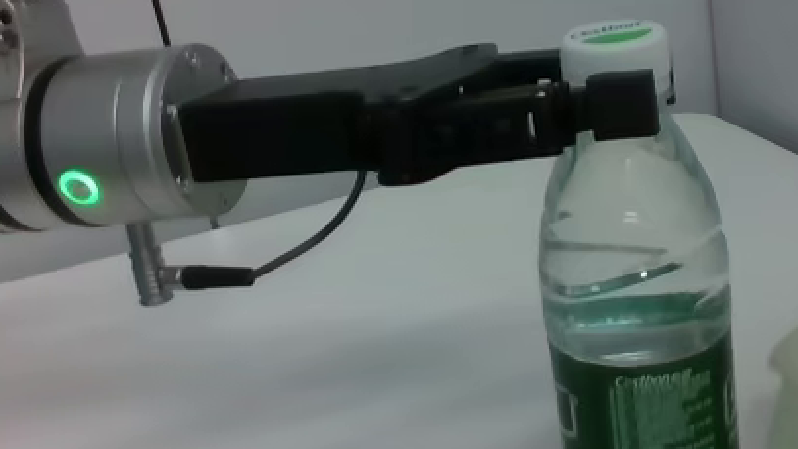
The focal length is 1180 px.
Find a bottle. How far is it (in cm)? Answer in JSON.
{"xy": [632, 246], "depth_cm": 36.7}
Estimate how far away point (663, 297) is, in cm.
37.0
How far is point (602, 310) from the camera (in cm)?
37.3
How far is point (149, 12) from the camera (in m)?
0.712
